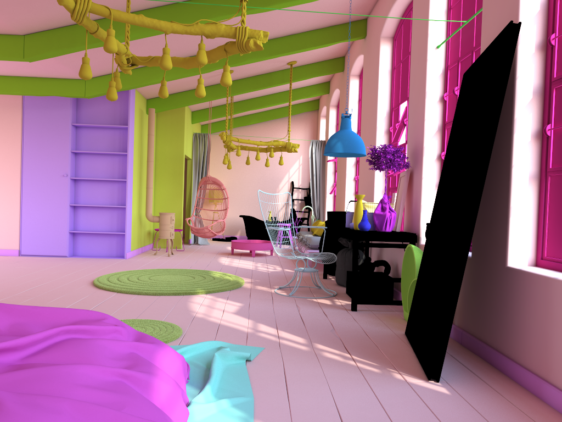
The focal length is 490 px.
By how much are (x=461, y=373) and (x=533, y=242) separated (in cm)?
100

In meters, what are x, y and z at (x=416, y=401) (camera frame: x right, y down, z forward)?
(0.75, 1.02, 2.69)

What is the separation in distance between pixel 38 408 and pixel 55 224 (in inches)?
301

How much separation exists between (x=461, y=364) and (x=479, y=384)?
382 mm

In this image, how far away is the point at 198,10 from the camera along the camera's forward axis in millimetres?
5775

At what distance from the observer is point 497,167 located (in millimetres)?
3428

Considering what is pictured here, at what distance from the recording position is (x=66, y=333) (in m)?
2.30

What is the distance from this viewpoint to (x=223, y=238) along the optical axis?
13748 millimetres

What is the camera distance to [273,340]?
3790mm

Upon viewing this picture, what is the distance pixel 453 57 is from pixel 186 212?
8.49 meters

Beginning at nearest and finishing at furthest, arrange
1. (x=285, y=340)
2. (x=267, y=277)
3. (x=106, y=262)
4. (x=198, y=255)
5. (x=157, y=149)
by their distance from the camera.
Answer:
(x=285, y=340), (x=267, y=277), (x=106, y=262), (x=198, y=255), (x=157, y=149)

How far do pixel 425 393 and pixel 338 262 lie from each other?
3.73 metres

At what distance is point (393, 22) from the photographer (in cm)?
674

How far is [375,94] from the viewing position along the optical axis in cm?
718

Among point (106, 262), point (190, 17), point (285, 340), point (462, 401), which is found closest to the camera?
point (462, 401)

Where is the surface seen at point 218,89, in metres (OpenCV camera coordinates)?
(-1.27, -2.57, 9.82)

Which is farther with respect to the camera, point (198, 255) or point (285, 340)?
point (198, 255)

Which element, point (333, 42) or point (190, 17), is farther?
point (333, 42)

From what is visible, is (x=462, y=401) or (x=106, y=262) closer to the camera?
(x=462, y=401)

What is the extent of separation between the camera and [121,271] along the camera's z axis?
23.5ft

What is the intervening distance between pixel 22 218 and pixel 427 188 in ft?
22.8

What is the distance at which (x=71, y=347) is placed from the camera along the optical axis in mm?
2171

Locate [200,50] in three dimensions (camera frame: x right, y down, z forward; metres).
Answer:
(-0.65, -1.34, 3.93)
